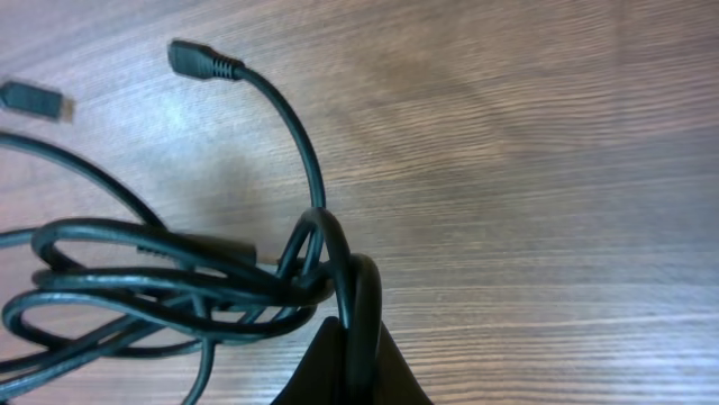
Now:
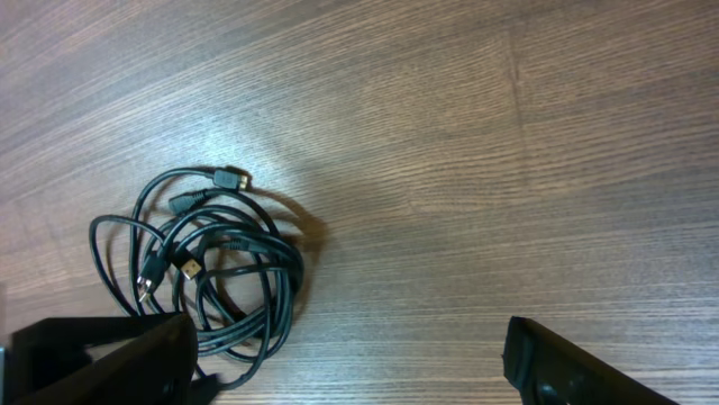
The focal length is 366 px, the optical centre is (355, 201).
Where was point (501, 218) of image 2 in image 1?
[590, 160]
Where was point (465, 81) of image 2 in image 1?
[569, 18]
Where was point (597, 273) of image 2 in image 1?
[679, 216]
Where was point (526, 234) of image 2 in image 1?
[613, 176]
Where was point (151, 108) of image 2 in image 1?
[206, 29]
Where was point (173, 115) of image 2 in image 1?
[233, 37]
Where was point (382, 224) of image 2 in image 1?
[464, 163]
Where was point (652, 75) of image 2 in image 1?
out of view
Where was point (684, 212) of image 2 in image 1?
out of view
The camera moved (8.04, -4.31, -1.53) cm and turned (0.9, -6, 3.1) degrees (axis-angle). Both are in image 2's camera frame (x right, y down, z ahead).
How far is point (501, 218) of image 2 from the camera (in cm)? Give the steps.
Match in image 1: (590, 160)
Lens distortion: small
Corrected for the turn = (590, 160) rotated by (-0.9, 6, -3.1) degrees = (645, 148)
Disparity in x = 645 - 501 = 144 px
Pixels from centre = 645 - 355 = 290 px
Depth = (focal length * move right - pixels from centre * move ahead) / disparity = (366 * 8.04 - 290 * (-1.53)) / 144 = (2942.64 - (-443.7)) / 144 = 3386.34 / 144 = 23.5 cm
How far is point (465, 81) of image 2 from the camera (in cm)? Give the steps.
Match in image 1: (569, 18)
Lens distortion: small
Corrected for the turn = (569, 18) rotated by (-0.9, 6, -3.1) degrees = (611, 0)
Disparity in x = 611 - 465 = 146 px
Pixels from centre = 611 - 355 = 256 px
Depth = (focal length * move right - pixels from centre * move ahead) / disparity = (366 * 8.04 - 256 * (-1.53)) / 146 = (2942.64 - (-391.68)) / 146 = 3334.32 / 146 = 22.8 cm
